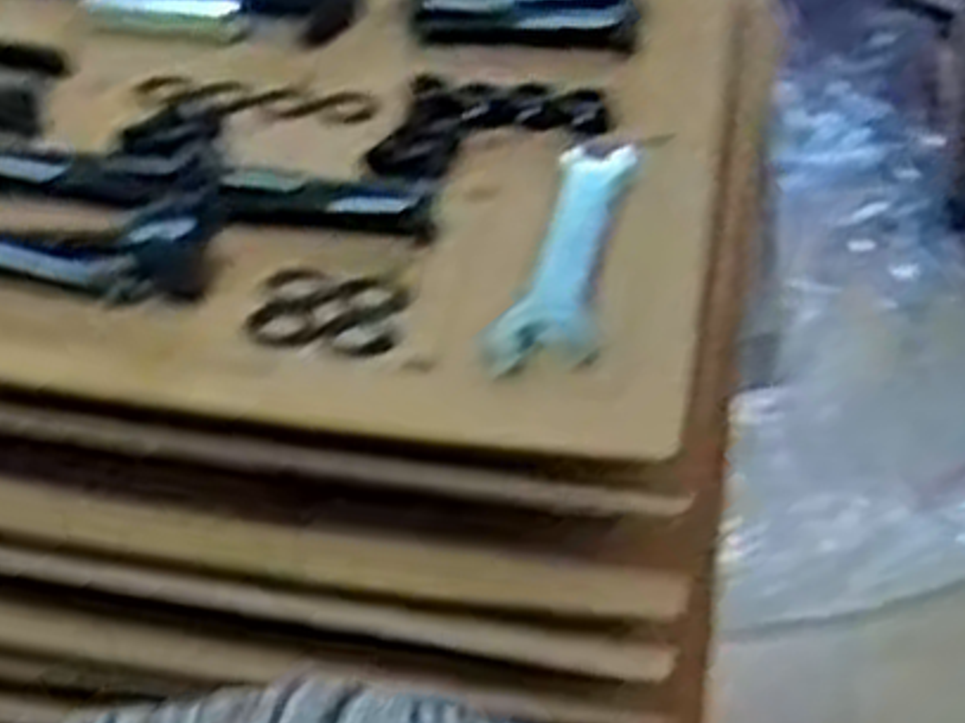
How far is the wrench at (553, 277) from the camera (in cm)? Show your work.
Edges: (569, 149), (518, 370)
Actual size across the line of sight ≈ 6.1 cm
Size in the image = √((569 − 518)² + (370 − 149)²) = 227 px
Focal length ≈ 1840 px
Distance from the camera = focal length × actual size ÷ size in the image = 1840 × 6.1 ÷ 227 = 49.4 cm
